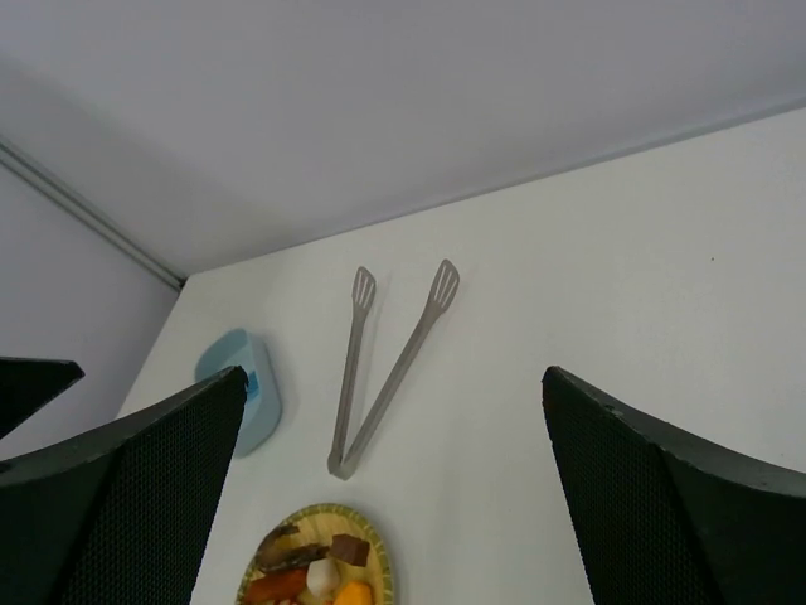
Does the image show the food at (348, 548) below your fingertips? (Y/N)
Y.
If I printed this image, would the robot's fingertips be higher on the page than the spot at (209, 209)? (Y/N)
N.
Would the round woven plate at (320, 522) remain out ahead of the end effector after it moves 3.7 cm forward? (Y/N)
Y.
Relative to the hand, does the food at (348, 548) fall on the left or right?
Left.
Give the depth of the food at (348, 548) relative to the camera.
44.0 cm.
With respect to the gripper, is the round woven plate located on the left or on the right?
Left.
